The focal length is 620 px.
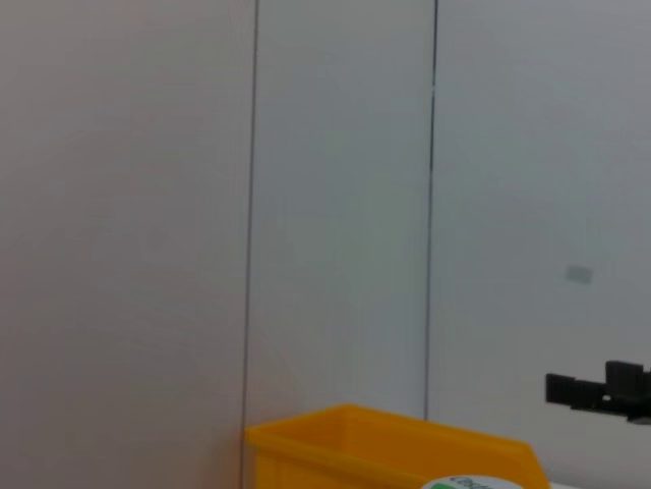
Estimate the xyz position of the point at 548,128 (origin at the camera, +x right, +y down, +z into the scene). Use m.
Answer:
(0.186, -0.096, 0.505)

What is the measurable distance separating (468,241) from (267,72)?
0.802 feet

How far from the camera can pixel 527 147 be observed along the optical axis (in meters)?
0.512

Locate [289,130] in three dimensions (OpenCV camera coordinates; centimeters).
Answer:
(-1.8, -7.4, 39.2)

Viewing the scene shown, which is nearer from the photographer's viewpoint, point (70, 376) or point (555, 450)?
point (70, 376)

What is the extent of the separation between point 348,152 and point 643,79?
23.6 centimetres

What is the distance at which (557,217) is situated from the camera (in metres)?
0.498

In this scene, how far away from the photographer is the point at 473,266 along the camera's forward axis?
1.733 feet

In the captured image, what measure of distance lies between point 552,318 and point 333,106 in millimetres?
243

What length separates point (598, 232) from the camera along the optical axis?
0.485 metres

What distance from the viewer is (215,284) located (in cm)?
34.0

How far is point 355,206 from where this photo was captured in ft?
1.494

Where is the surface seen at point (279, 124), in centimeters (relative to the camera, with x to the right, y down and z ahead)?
(-2.4, -7.6, 38.4)

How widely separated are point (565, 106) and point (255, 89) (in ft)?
0.888

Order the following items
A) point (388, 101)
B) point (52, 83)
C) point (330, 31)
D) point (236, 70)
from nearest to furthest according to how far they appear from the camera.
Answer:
point (52, 83) → point (236, 70) → point (330, 31) → point (388, 101)

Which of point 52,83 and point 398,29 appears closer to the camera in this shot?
point 52,83

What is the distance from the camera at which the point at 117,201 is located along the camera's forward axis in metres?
0.289

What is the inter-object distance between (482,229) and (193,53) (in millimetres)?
298

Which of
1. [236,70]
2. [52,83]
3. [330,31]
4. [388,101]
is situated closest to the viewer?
[52,83]

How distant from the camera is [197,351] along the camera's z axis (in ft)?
1.086

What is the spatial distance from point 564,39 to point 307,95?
23.7 centimetres

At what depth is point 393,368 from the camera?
50.3cm

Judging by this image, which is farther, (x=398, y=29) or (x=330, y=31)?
(x=398, y=29)
